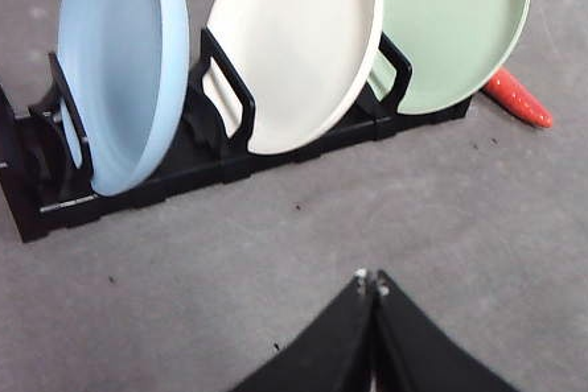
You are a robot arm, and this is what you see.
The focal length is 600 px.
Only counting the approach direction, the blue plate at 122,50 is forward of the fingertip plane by 34.7 cm.
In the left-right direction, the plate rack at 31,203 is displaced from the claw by 23.3 cm to the left.
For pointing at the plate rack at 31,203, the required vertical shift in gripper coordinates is down.
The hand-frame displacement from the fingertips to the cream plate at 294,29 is 6.8 cm to the left, 0.3 cm up and 42.1 cm forward.
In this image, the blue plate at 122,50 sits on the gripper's left.
